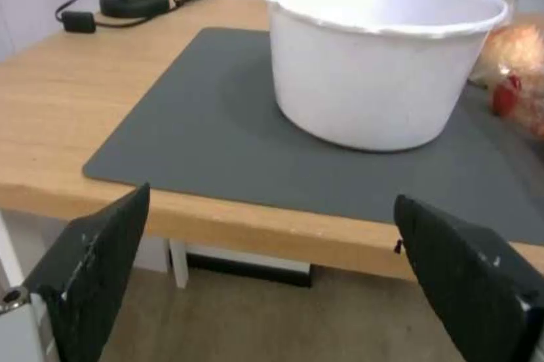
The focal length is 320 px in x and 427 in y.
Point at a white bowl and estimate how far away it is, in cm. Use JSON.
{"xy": [376, 50], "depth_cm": 25.3}
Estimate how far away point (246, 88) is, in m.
0.41
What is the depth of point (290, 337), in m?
1.07
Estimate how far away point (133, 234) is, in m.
0.11
